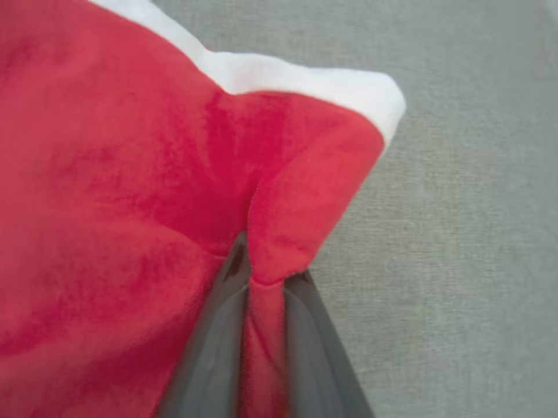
How far is the spot at pixel (509, 302) from me, looking through this camera?
(A) 9 centimetres
(B) 24 centimetres
(C) 38 centimetres
(D) 15 centimetres
Answer: D
Looking at this photo, what's the depth of the spot at pixel (517, 144)?
(A) 31 centimetres
(B) 18 centimetres
Answer: B
Which of the spot at pixel (423, 174) and the spot at pixel (421, 364) is at the front, depth-wise?
(A) the spot at pixel (423, 174)
(B) the spot at pixel (421, 364)
Answer: B
How far does the spot at pixel (518, 206) lie from the point of view of this shot?
(A) 16 centimetres
(B) 8 centimetres
(C) 4 centimetres
Answer: A
Measure the spot at pixel (420, 21) to the spot at pixel (421, 364), straight line.
(A) 57 centimetres
(B) 12 centimetres
(C) 21 centimetres
(D) 34 centimetres
Answer: C
